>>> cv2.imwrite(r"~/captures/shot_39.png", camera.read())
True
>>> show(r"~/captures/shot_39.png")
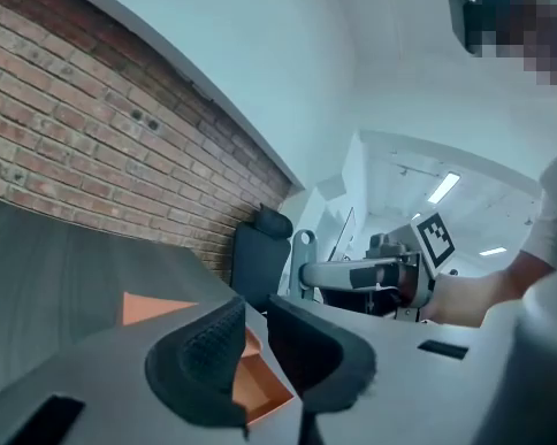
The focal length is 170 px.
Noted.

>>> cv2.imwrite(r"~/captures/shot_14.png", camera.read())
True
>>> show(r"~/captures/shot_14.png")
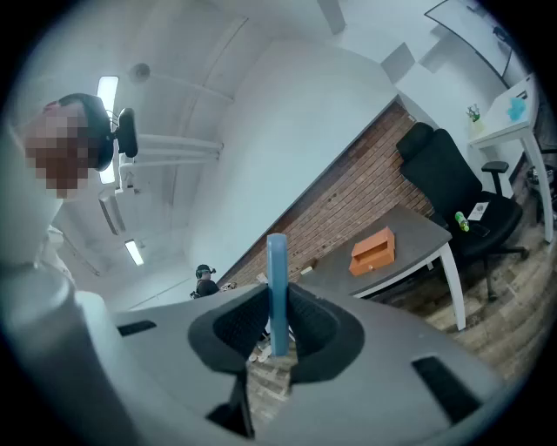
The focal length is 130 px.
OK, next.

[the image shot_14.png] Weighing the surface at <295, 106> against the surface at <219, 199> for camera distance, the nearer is the surface at <295, 106>.
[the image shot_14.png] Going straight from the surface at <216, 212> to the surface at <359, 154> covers 2149mm.
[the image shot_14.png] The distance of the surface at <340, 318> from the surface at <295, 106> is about 1529mm.
